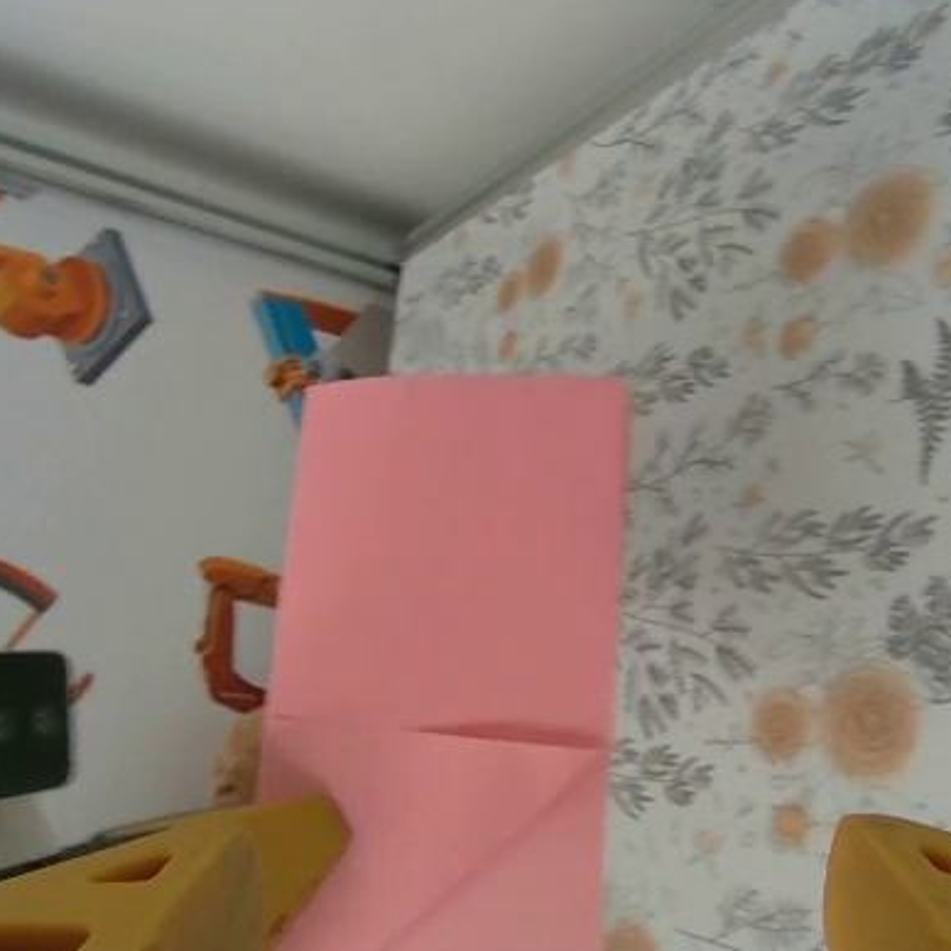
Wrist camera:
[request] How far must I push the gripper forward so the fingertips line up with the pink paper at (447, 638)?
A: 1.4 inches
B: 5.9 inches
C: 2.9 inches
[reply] B
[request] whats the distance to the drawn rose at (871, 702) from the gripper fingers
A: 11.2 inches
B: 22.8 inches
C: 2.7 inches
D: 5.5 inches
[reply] A
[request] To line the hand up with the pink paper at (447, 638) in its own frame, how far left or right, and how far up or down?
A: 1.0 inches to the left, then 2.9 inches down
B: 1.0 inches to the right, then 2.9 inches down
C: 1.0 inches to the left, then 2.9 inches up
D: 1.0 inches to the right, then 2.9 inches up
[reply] A
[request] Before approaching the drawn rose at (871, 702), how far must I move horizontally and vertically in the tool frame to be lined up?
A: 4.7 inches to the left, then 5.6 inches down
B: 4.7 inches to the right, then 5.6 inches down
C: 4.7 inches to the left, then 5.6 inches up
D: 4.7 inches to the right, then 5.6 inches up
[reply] B
